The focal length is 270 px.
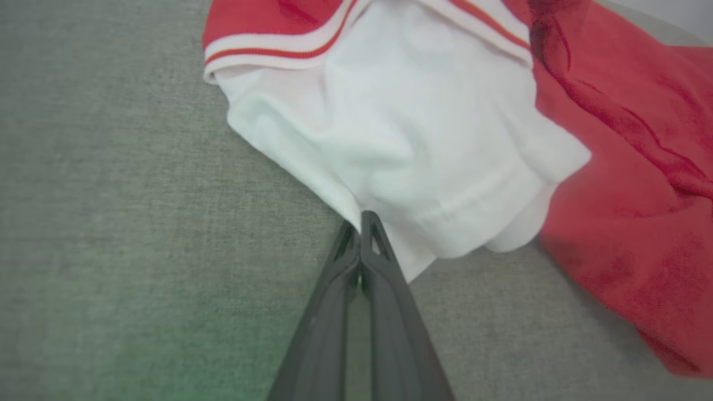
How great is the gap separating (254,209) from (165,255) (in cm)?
3.0

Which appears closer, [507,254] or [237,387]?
[237,387]

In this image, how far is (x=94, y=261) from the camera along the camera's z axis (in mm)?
77

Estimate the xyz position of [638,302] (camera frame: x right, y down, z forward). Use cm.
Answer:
(10.8, 3.5, 9.7)

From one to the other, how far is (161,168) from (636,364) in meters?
0.206

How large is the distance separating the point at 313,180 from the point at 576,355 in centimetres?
12.5

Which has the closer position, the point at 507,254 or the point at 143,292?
the point at 143,292

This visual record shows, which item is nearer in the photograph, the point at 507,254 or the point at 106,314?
the point at 106,314

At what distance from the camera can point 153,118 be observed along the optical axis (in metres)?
0.092

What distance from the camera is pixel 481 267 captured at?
4.07 inches

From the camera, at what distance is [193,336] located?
78mm

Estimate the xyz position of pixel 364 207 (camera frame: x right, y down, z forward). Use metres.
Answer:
(0.003, -0.002, 0.099)

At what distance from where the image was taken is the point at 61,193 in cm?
8.0

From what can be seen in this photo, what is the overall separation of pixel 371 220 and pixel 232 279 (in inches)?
1.93

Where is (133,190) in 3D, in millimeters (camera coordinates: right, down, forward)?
(-72, -7, 84)

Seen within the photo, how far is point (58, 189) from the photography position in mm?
80

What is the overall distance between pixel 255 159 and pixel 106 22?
8.7 cm

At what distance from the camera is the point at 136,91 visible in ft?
0.308

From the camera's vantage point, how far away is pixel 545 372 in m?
0.098

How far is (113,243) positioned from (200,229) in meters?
0.026

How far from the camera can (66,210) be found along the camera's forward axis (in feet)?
0.258
